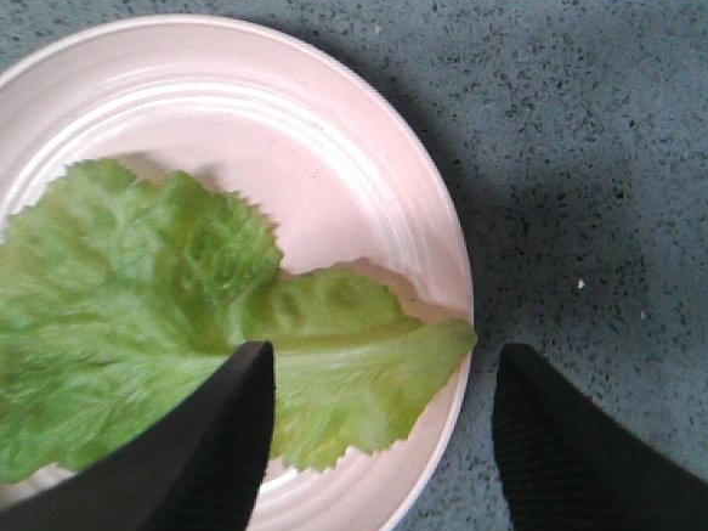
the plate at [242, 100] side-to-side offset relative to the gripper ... 0.05m left.
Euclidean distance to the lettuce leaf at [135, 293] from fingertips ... 0.12m.
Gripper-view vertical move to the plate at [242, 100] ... Up.
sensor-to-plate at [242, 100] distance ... 0.22m.
